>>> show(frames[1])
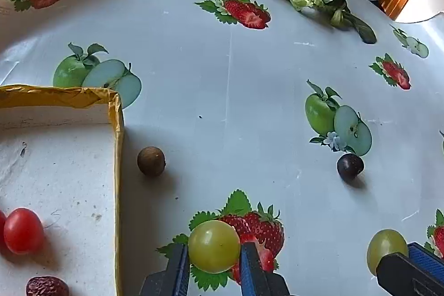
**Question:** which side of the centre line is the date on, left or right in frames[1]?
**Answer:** left

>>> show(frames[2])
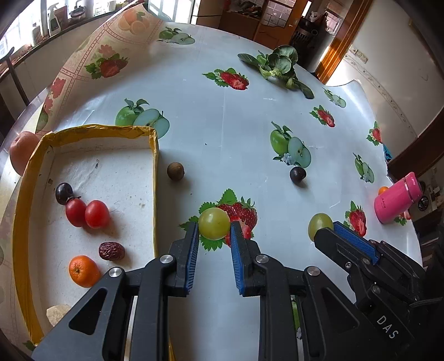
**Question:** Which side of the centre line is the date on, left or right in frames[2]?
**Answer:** left

